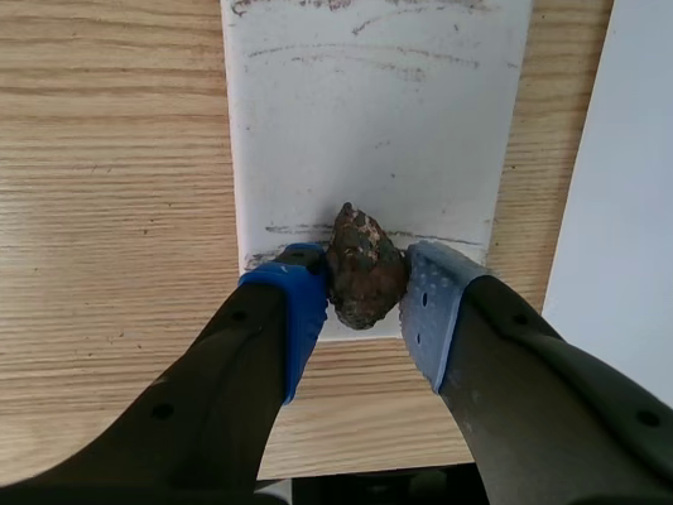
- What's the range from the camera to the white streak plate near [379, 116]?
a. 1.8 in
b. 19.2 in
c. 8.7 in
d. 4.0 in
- d.
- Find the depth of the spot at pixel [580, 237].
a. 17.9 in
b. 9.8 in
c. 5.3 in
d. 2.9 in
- c.
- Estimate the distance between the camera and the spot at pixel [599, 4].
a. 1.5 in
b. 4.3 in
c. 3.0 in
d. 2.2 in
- b.
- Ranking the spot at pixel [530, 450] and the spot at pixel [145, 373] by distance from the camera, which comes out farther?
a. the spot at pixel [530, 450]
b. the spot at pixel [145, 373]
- b.
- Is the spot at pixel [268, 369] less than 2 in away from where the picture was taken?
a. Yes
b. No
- b.
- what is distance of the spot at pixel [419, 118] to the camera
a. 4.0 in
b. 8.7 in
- a.
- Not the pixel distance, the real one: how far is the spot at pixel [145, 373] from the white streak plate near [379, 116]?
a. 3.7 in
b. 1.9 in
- a.
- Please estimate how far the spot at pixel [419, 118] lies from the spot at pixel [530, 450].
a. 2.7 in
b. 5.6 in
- a.
